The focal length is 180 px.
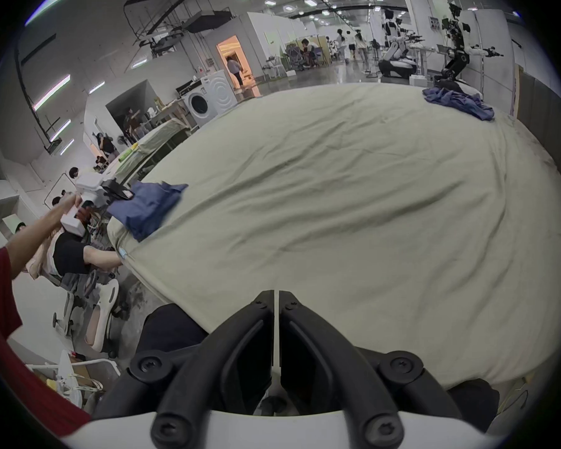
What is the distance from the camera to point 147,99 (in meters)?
4.297

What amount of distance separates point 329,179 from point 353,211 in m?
0.079

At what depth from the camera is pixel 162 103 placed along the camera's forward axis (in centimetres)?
215.6

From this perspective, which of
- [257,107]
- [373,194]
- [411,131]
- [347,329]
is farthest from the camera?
[257,107]

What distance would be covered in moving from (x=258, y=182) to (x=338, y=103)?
0.465 m

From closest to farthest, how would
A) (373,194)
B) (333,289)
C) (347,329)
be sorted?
(347,329) → (333,289) → (373,194)

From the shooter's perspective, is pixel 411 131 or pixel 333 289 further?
pixel 411 131

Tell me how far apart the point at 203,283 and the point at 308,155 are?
30.0 cm

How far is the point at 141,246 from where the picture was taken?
1.076 feet

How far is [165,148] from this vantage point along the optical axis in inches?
53.28

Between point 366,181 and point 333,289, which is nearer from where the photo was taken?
point 333,289

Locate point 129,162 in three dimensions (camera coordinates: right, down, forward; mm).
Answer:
(-1217, -497, 1036)

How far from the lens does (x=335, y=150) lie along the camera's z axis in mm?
331

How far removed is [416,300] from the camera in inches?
5.48

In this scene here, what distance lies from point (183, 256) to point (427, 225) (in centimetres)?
37.1

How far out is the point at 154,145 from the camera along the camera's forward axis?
1.207 m

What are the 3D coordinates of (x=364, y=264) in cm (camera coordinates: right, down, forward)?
(9.5, 4.6, 18.3)

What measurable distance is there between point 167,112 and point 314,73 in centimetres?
414.9

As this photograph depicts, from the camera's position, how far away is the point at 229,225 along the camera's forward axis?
28.3cm

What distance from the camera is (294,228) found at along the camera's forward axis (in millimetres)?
243

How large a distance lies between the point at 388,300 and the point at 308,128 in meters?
0.438

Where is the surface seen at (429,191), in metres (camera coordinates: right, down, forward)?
(0.229, -0.049, 0.207)
